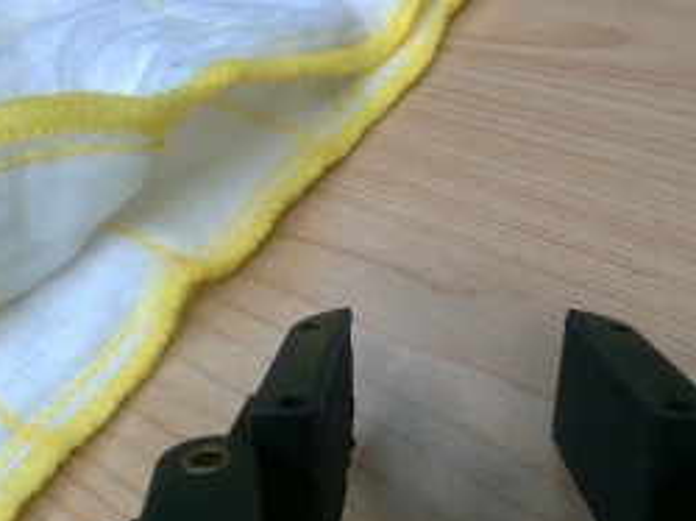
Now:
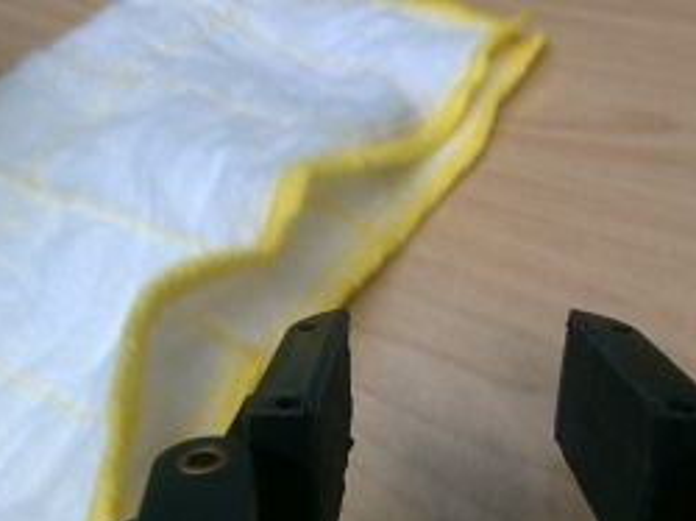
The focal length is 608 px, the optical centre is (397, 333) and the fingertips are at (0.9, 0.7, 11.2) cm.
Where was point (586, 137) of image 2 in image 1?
[536, 51]
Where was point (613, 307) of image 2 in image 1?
[558, 214]
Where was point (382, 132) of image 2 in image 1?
[323, 39]
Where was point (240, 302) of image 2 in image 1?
[172, 208]
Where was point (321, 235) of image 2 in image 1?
[258, 146]
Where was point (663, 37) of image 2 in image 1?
out of view
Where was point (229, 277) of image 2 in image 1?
[158, 180]
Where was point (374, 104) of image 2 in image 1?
[316, 12]
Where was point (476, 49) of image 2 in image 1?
out of view
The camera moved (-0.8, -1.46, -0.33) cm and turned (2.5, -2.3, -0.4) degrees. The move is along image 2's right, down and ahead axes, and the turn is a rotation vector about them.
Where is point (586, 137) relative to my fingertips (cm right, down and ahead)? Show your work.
Match in image 1: (536, 51)
Lens distortion: small
Without the rotation = (536, 51) rotated by (-2.5, 2.3, 0.4) degrees = (561, 81)
Shift in y = 81 - 137 = -56 px
Pixels from centre = 81 - 333 = -252 px
Depth = (focal length · move down - pixels from centre · move ahead) / shift = (608 · (-1.46) - (-252) · (-0.33)) / (-56) = (-887.68 - 83.16) / (-56) = -970.84 / (-56) = 17.3 cm
Right of the camera = (x - centre x) · depth / focal length = (586 - 397) · 17.3 / 608 = 5.4 cm
Down from the camera = (y - centre y) · depth / focal length = (137 - 333) · 17.3 / 608 = -5.6 cm
From the fingertips = (right, down, depth) - fingertips = (5.4, -5.6, 17.3) - (0.9, 0.7, 11.2) = (4.5, -6.3, 6.1) cm
Between the fingers? no
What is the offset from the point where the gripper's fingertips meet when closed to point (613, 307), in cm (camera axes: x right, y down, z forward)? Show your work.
Match in image 1: (558, 214)
Lens distortion: small
Without the rotation = (558, 214) rotated by (-2.5, 2.3, 0.4) degrees = (584, 241)
Shift in y = 241 - 307 = -66 px
Pixels from centre = 241 - 333 = -92 px
Depth = (focal length · move down - pixels from centre · move ahead) / shift = (608 · (-1.46) - (-92) · (-0.33)) / (-66) = (-887.68 - 30.36) / (-66) = -918.04 / (-66) = 13.9 cm
Right of the camera = (x - centre x) · depth / focal length = (613 - 397) · 13.9 / 608 = 4.9 cm
Down from the camera = (y - centre y) · depth / focal length = (307 - 333) · 13.9 / 608 = -0.6 cm
From the fingertips = (right, down, depth) - fingertips = (4.9, -0.6, 13.9) - (0.9, 0.7, 11.2) = (4.0, -1.3, 2.7) cm
Between the fingers? no
